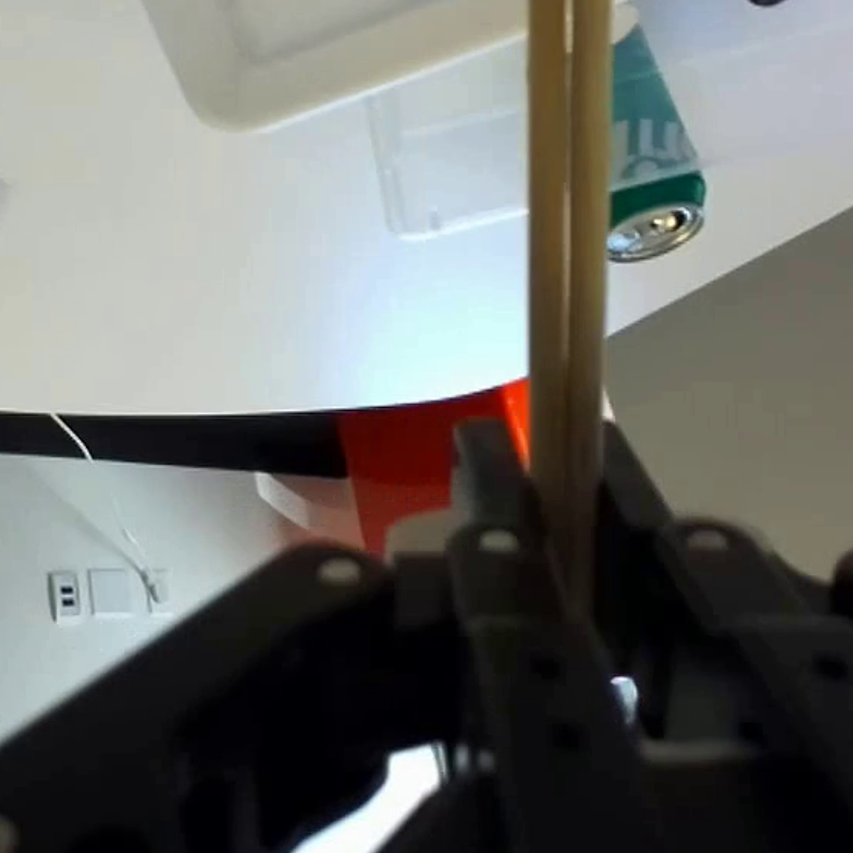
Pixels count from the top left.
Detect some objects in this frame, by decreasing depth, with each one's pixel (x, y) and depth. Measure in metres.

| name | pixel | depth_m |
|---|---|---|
| wall socket | [65, 588] | 2.684 |
| green soda can | [657, 186] | 0.537 |
| clear plastic container | [450, 143] | 0.532 |

